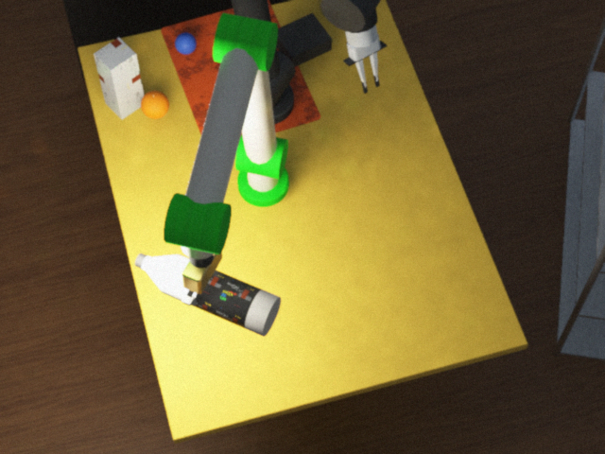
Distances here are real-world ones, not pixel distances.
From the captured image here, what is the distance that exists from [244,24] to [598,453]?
168.0cm

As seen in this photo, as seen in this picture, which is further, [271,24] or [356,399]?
[356,399]

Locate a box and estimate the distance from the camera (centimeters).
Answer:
(119, 78), 290.9 centimeters

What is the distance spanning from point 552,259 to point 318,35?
1025 millimetres

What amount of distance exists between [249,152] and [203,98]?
386 millimetres

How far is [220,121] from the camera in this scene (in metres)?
2.250

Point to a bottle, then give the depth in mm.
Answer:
(216, 293), 2396 mm

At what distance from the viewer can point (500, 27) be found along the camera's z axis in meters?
3.981

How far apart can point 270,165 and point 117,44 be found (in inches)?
19.65

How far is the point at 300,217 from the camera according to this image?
290.8cm

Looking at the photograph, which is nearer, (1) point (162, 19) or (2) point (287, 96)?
(2) point (287, 96)

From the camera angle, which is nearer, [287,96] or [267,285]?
[267,285]

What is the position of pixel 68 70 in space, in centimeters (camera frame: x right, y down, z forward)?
(-76.7, -51.3, 388.2)

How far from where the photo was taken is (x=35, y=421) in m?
3.290

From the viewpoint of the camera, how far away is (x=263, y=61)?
229.2 cm

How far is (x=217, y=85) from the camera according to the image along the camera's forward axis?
7.480 feet

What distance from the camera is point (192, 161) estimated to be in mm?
2985

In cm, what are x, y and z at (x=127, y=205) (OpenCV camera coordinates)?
(-43.3, -5.2, 292.0)

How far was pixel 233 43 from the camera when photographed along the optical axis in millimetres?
2285
